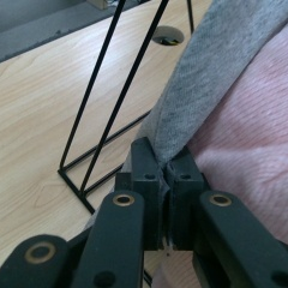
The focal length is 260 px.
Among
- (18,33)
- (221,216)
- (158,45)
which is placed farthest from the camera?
(18,33)

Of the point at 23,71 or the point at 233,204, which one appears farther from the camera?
the point at 23,71

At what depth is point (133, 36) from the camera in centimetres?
35.8

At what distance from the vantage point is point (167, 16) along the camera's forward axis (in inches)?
15.56

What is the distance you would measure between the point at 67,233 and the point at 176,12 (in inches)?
14.05

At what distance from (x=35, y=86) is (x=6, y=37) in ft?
4.053

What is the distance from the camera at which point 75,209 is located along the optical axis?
0.210 metres

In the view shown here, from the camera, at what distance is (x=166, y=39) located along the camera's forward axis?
0.361 meters

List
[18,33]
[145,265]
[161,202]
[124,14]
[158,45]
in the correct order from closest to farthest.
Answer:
[161,202]
[145,265]
[158,45]
[124,14]
[18,33]

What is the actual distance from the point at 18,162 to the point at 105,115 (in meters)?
0.096

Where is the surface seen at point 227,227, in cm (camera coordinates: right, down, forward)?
(1.9, 1.9, 6.2)

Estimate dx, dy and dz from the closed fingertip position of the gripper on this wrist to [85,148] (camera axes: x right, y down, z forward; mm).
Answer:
(-59, -4, 131)

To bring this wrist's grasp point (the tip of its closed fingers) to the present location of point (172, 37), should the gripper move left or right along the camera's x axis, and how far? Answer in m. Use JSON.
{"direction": "right", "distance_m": 0.035}

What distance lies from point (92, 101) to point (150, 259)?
17.0cm

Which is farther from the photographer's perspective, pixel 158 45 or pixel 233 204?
pixel 158 45

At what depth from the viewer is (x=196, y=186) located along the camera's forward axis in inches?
3.16

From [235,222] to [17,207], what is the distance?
19.2 cm

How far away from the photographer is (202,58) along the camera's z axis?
0.088 metres

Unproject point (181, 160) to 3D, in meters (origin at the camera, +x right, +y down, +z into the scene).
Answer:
(0.013, 0.006, 0.095)

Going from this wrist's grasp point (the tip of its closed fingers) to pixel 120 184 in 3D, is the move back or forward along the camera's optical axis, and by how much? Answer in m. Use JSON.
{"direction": "back", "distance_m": 0.026}

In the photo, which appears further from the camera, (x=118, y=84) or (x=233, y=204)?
(x=118, y=84)

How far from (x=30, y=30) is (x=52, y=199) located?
4.543 ft

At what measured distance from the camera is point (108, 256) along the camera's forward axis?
0.052 metres

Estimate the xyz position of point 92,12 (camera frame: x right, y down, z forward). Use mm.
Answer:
(-294, -755, 1475)

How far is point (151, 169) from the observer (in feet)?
0.285

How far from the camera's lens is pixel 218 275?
68mm

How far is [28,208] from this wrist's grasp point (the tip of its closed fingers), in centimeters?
14.2
